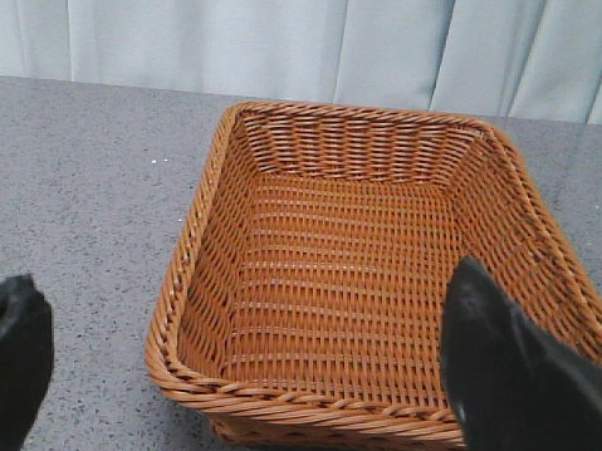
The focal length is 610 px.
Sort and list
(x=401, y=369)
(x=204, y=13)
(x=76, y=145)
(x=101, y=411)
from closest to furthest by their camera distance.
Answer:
(x=101, y=411) → (x=401, y=369) → (x=76, y=145) → (x=204, y=13)

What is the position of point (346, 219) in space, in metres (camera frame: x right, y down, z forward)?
(0.037, -0.005, 0.508)

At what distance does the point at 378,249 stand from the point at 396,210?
0.208 ft

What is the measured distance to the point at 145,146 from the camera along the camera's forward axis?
60.1cm

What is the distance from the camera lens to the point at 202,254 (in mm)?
372

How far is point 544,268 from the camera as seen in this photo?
0.399 meters

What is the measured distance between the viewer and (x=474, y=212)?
498mm

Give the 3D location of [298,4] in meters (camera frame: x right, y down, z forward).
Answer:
(-0.003, -0.243, 0.666)

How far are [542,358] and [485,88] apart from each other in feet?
2.252

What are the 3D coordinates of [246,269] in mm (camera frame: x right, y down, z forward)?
(-38, 31, 437)

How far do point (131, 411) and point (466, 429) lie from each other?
0.281 metres

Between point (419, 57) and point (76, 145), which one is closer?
point (76, 145)

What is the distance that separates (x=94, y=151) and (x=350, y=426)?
0.411 m

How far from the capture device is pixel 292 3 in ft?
2.184

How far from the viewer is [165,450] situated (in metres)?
0.327

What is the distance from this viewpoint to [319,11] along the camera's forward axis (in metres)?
0.667

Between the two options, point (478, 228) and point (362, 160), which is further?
point (362, 160)

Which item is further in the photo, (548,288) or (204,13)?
(204,13)

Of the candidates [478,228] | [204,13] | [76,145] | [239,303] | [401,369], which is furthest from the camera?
[204,13]

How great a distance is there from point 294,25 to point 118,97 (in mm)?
218

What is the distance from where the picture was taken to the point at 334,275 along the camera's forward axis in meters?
0.442

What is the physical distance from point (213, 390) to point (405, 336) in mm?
161

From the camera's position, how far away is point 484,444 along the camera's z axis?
9.5cm
